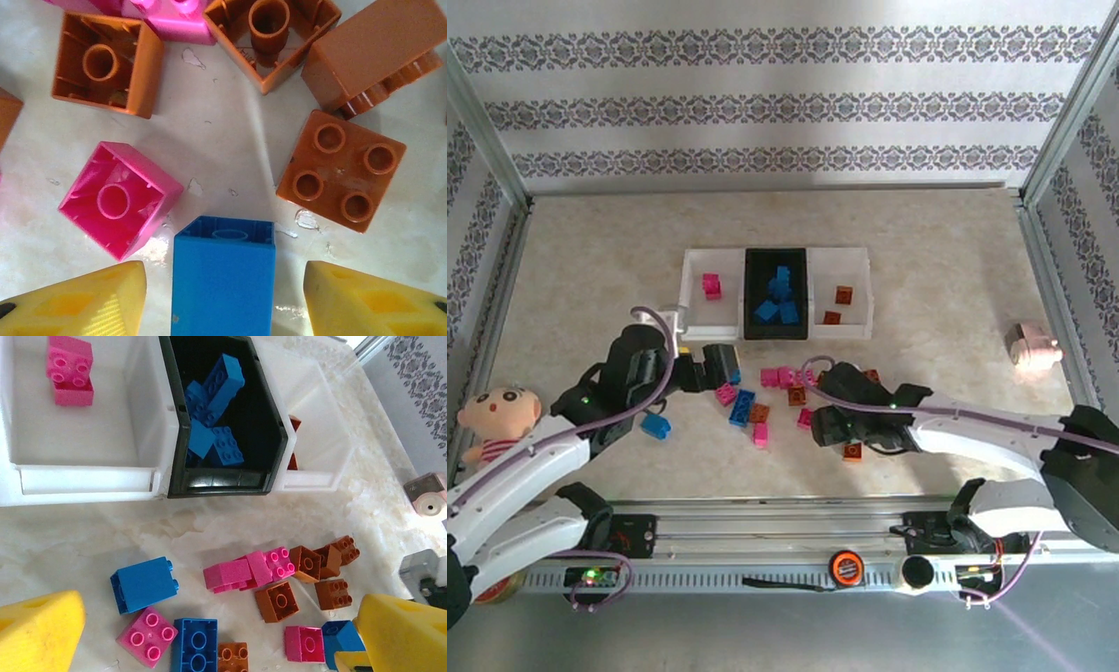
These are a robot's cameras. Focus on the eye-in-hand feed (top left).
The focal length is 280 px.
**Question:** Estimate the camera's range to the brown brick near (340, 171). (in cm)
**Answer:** ~8.7 centimetres.

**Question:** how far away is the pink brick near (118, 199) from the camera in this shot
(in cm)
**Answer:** ~10.3 centimetres.

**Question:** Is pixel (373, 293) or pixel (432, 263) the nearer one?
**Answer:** Pixel (373, 293).

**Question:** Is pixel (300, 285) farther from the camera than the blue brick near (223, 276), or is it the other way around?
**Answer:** Pixel (300, 285).

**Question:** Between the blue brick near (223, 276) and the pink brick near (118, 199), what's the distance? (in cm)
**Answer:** ~4.9 centimetres.

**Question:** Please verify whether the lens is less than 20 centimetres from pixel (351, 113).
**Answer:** Yes.

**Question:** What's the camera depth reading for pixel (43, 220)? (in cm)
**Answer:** ~13.0 centimetres.

